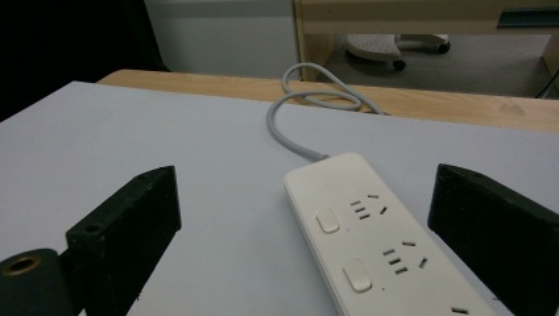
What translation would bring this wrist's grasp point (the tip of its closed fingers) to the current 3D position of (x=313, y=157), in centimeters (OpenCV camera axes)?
(2.5, -0.7, 17.0)

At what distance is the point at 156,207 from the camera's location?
7.6 centimetres

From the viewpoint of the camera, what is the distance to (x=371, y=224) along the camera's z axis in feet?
0.62

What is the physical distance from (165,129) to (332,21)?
1.13m

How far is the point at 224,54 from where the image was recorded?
1473 mm

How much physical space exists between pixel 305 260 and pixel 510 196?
0.16 m

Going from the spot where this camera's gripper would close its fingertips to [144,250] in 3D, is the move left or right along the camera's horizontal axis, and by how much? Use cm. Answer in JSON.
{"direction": "left", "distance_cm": 4.1}

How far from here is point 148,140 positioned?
0.35 m

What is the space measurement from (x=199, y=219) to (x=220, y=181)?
0.05 metres

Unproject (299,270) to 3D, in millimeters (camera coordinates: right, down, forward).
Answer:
(15, 81, 204)

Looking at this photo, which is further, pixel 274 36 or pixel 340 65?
pixel 340 65

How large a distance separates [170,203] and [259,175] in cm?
19.7

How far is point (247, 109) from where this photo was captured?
37.2 centimetres

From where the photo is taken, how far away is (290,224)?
234mm

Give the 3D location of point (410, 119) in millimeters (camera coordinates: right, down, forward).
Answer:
(144, -42, 312)

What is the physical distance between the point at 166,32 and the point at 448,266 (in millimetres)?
1646

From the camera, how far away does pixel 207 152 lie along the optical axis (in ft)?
1.05

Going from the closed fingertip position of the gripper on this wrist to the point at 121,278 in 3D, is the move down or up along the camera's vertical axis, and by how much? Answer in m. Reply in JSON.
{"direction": "down", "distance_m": 0.019}

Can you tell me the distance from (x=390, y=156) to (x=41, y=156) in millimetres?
421

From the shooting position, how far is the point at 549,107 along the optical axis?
327 millimetres

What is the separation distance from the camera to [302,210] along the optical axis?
0.681 ft

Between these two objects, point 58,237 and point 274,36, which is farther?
point 274,36

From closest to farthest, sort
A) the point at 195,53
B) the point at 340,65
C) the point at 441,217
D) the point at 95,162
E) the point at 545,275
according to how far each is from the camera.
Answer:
1. the point at 545,275
2. the point at 441,217
3. the point at 95,162
4. the point at 195,53
5. the point at 340,65

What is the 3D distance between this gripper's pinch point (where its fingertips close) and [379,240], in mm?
99

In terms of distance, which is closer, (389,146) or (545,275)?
(545,275)

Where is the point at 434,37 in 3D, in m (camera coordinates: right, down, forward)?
(0.905, -0.701, 1.657)

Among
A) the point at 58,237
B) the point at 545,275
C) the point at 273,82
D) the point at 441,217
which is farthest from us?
the point at 273,82
